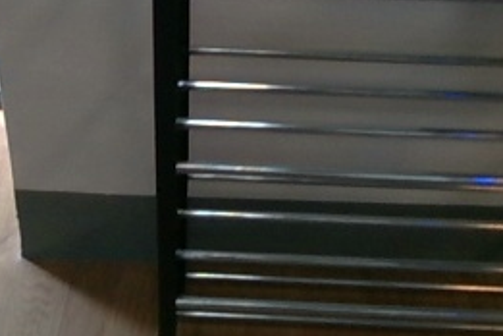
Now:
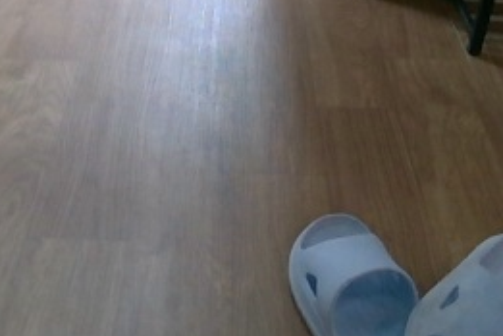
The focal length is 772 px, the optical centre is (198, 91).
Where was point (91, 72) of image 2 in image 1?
hidden
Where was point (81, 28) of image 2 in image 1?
hidden
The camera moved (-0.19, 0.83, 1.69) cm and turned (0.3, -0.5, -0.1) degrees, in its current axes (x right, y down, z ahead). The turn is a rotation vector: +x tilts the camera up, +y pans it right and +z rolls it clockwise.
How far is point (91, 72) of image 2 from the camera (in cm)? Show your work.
Same point in image 1: hidden, so can't triangulate
Estimated depth ≈ 104.5 cm
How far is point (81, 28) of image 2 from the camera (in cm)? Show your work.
Same point in image 1: hidden, so can't triangulate
Estimated depth ≈ 115.8 cm
